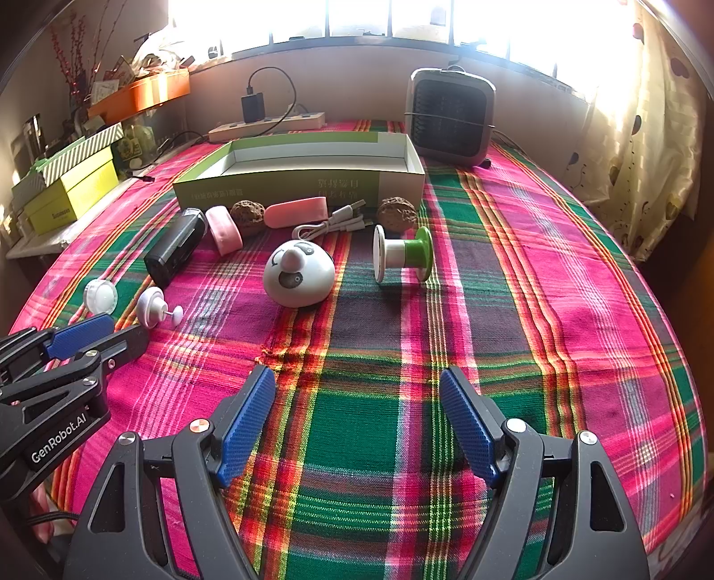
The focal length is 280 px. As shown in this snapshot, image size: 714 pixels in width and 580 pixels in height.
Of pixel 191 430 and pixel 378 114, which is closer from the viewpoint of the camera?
pixel 191 430

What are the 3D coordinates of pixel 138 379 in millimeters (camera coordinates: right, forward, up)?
(-123, 115, -46)

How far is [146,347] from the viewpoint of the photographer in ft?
0.420

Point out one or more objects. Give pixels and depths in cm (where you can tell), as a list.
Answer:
- counter (558, 268): 18.1 cm
- power strip (268, 124): 45.4 cm
- grey fan heater (450, 115): 27.4 cm
- open green box (285, 188): 21.6 cm
- coiled white cable (330, 220)
- white dome-shaped gadget (299, 271): 14.6 cm

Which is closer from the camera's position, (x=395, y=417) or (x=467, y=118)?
(x=395, y=417)

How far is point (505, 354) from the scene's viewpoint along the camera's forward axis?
12.9cm

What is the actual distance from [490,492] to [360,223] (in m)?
0.188

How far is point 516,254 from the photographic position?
0.189 m

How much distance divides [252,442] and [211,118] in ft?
2.496

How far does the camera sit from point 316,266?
0.494ft

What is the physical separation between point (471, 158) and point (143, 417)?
16.12 inches

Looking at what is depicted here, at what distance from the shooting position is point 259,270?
0.573ft

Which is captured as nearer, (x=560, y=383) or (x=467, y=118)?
(x=560, y=383)

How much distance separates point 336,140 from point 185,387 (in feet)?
1.048

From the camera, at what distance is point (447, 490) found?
0.085 metres

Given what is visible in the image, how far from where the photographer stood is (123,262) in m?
0.189

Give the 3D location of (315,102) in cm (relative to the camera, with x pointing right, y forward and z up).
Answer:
(-9.1, 51.6, 45.7)

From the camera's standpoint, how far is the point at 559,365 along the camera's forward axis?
0.119 meters
